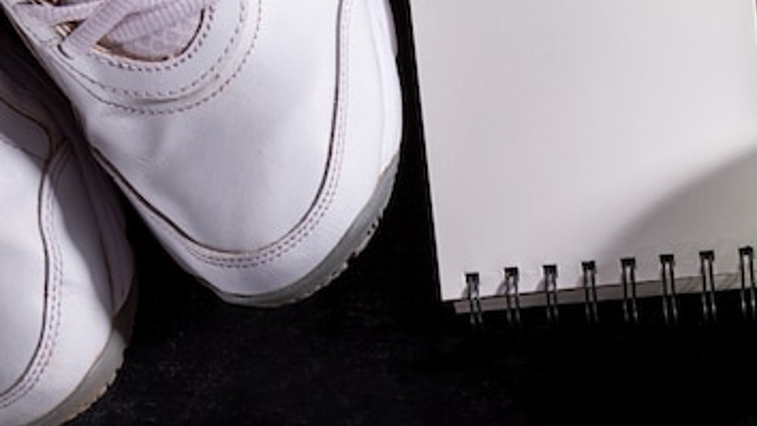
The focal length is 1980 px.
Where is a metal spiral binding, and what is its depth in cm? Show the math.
Position in the image: (625, 294)
Endpoints: (465, 300), (755, 285)
Size in the image = sqrt((755 - 465)^2 + (300 - 285)^2) = 290 px
True size ≈ 9.2 cm
Depth = focal length * true size / size in the image = 1980 * 9.2 / 290 = 62.8 cm
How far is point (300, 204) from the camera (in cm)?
60.0
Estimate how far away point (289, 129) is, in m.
0.59
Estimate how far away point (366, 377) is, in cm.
63.9
